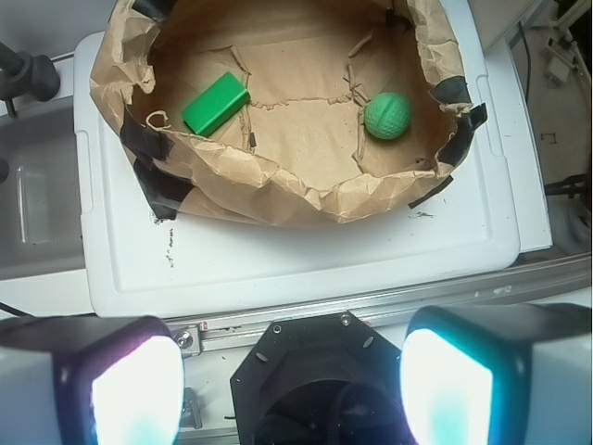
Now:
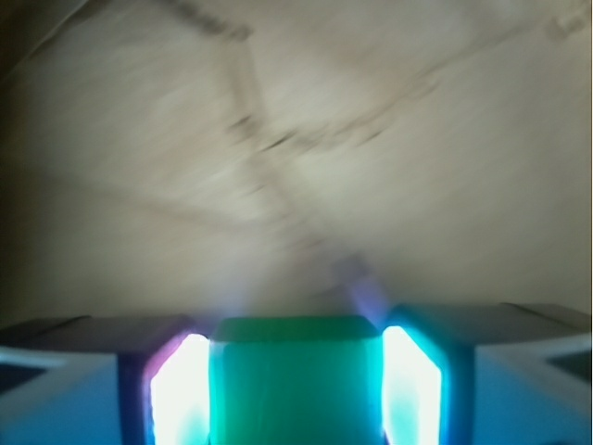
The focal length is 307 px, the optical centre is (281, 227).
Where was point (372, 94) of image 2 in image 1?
[287, 97]
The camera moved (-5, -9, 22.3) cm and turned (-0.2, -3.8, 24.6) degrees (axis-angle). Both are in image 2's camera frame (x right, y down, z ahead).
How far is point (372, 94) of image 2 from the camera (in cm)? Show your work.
In image 1: (287, 97)
Lens distortion: small
With the camera's turn undone = (287, 97) rotated by (0.2, 3.8, -24.6) degrees = (252, 101)
Disparity in x = 252 - 372 = -120 px
Pixels from centre = 252 - 281 = -29 px
Depth = (focal length · move right - pixels from centre · move ahead) / disparity = (307 · (-5) - (-29) · 22.3) / (-120) = (-1535 - (-646.7)) / (-120) = -888.3 / (-120) = 7.4 cm
